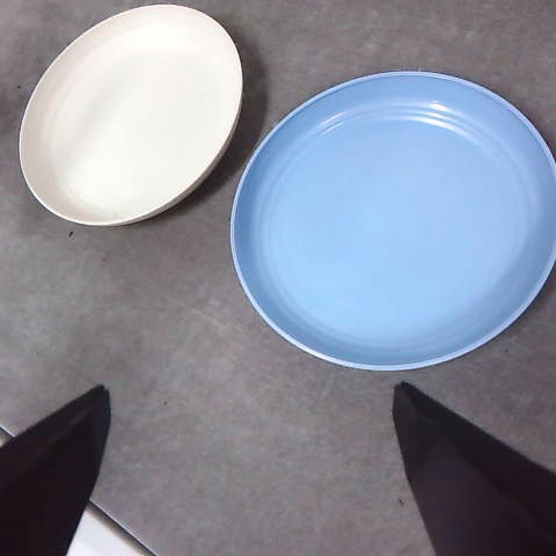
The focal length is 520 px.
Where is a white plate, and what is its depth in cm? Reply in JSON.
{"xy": [130, 118], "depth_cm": 44.1}
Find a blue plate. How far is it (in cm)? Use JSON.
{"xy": [397, 213], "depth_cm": 34.6}
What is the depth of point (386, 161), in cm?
35.8
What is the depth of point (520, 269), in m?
0.30
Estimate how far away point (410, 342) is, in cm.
31.3
